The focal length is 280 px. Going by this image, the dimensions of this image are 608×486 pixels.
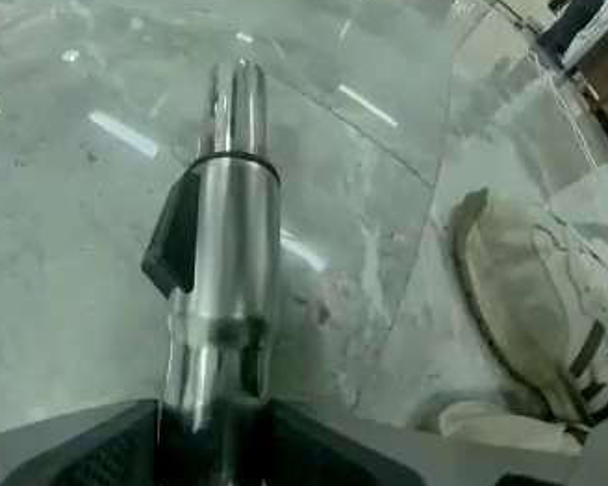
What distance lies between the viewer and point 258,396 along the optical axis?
80mm

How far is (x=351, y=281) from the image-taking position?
15.2cm

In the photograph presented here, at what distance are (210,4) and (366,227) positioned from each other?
0.808 feet

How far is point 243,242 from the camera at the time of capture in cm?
8.7

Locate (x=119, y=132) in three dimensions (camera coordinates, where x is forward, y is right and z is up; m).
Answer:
(0.127, -0.096, 0.064)

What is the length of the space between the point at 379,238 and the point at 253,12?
23.8cm

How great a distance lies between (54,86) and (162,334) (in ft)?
0.567

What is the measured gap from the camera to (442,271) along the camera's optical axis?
0.185 meters

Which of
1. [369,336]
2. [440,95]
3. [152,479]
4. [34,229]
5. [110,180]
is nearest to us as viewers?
[152,479]

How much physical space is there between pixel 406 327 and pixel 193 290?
12.4cm

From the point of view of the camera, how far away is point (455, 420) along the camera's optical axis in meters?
0.147

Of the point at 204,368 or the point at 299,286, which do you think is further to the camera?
the point at 299,286

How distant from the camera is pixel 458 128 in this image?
0.273 m

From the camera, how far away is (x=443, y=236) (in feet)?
0.649

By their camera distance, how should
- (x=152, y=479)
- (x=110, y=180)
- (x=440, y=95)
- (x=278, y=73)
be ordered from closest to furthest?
(x=152, y=479)
(x=110, y=180)
(x=278, y=73)
(x=440, y=95)

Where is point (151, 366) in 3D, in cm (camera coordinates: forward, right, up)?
(9.4, -5.9, -5.0)

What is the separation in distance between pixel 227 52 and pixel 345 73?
100 millimetres

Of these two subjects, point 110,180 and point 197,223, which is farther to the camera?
point 110,180

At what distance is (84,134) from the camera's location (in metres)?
0.117

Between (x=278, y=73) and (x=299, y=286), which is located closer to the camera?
(x=299, y=286)

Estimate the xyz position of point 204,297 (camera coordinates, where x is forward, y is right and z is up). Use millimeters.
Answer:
(78, -29, -16)

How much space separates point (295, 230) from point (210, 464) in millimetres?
112

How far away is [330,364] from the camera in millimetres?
130
